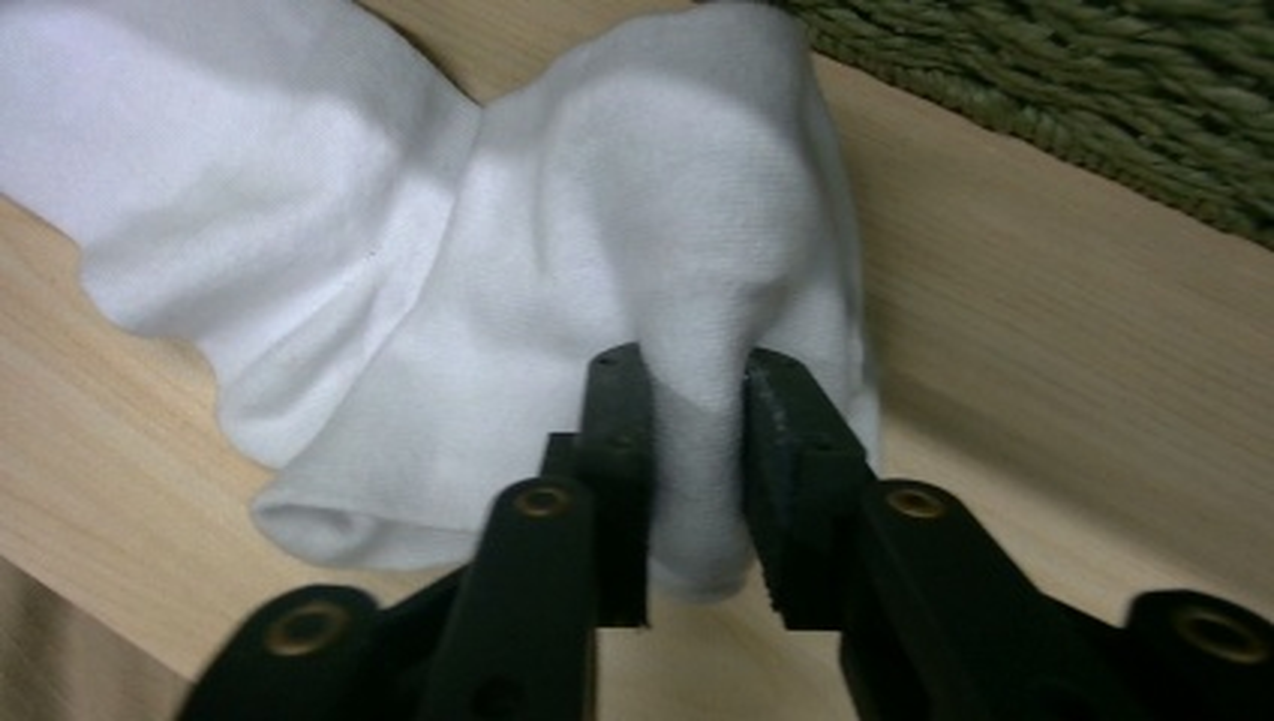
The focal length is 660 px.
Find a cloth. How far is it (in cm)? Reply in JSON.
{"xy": [401, 247], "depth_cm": 12.3}
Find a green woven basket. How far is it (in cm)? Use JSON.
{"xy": [1131, 82], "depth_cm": 10.1}
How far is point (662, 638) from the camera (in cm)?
12.9
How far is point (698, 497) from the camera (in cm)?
9.3
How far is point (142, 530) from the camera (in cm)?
14.4
